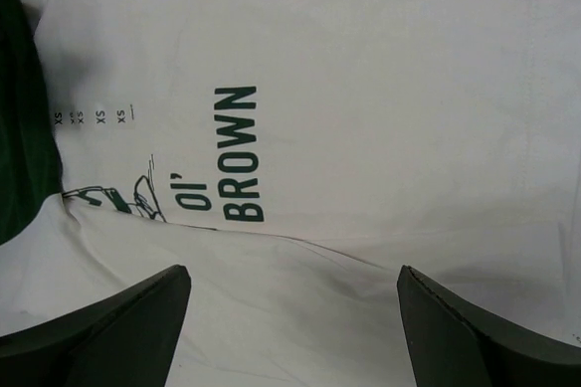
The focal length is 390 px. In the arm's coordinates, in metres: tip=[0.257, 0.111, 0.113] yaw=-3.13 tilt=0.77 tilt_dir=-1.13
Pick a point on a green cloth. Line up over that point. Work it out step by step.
Green cloth: at (25, 165)
Where the gripper would land: (360, 228)
Error right in the image ≈ -0.280 m
Error up in the image ≈ 0.034 m
Image right, in the arm's axes = (cos(yaw), sin(yaw)) = (cos(-3.13), sin(-3.13)) = (-1.000, -0.012)
Image up, in the arm's axes = (-sin(yaw), cos(yaw)) = (0.012, -1.000)
Move = error right * image right + error up * image up = -0.280 * (-1.000, -0.012) + 0.034 * (0.012, -1.000) = (0.280, -0.031) m
Goal = tip + move = (0.257, 0.111) + (0.280, -0.031) = (0.537, 0.080) m
Length of the move = sqrt(0.280^2 + (-0.031)^2) = 0.282 m
Lined up already (within 0.02 m)? 0.282 >= 0.02, so no
